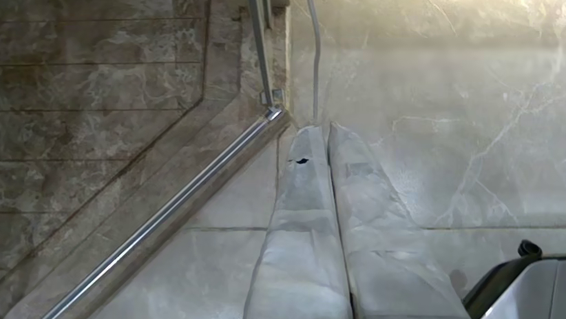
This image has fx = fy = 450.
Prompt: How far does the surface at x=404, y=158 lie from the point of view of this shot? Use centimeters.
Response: 68.9 cm or so.

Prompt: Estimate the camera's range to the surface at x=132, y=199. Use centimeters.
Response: I'd estimate 64.2 cm.

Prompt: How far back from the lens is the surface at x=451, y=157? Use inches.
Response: Estimated at 27.1 in.

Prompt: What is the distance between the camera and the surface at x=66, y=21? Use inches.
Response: 29.4 in or so.

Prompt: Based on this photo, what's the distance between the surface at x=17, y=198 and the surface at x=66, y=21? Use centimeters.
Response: Roughly 30.4 cm in a straight line.

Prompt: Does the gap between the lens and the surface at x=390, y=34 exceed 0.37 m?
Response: yep

